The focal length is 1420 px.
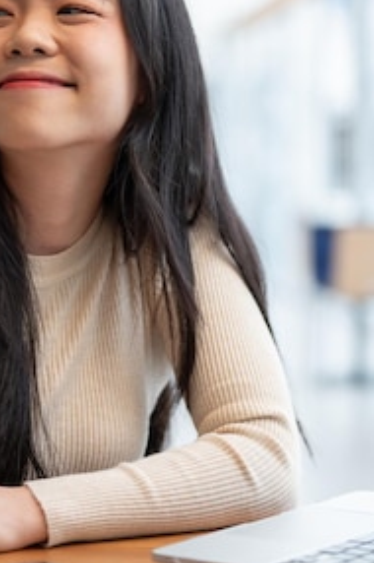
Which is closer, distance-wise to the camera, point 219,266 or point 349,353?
point 219,266

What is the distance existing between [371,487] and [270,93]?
363 inches

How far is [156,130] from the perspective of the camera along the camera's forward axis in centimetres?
171

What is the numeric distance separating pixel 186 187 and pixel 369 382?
236 inches

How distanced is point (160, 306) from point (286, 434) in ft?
0.73

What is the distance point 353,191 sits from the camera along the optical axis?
10.0 metres

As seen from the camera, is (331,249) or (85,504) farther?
(331,249)

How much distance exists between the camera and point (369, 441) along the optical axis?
18.8ft

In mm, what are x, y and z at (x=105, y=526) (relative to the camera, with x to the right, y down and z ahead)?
(-77, 229, 1337)

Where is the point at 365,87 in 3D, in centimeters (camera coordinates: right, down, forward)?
(117, -127, 928)

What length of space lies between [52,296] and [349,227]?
19.1 feet

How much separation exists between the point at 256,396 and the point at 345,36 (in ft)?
30.1

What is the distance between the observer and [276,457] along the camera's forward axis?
1.47 m

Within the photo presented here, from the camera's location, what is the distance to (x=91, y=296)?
1.62 m

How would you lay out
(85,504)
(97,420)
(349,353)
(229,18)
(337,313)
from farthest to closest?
(229,18) → (337,313) → (349,353) → (97,420) → (85,504)

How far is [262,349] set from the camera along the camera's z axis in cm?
160

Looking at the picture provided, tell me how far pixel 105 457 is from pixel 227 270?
265 mm

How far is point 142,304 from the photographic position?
64.7 inches

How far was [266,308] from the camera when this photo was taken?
5.60 ft

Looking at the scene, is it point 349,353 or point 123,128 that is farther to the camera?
point 349,353

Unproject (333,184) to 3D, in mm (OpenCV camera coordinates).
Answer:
(1147, -763, 11108)

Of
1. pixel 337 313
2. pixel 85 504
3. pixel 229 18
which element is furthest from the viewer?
pixel 229 18

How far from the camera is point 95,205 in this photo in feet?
5.53
